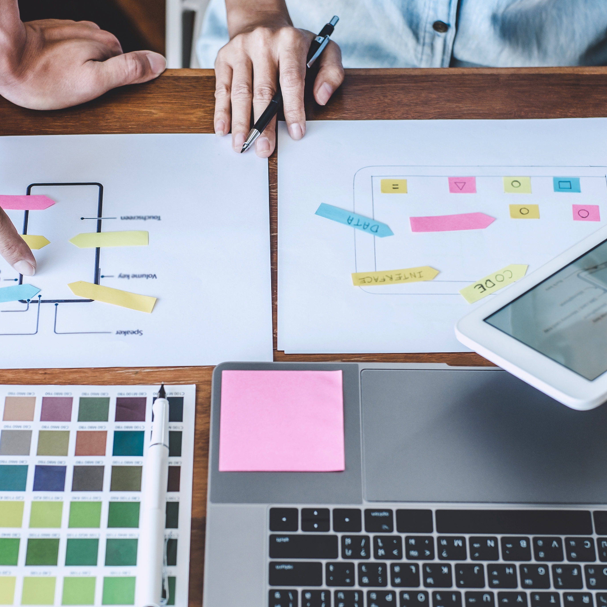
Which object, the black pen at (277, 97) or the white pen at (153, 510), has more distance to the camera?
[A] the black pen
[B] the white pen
A

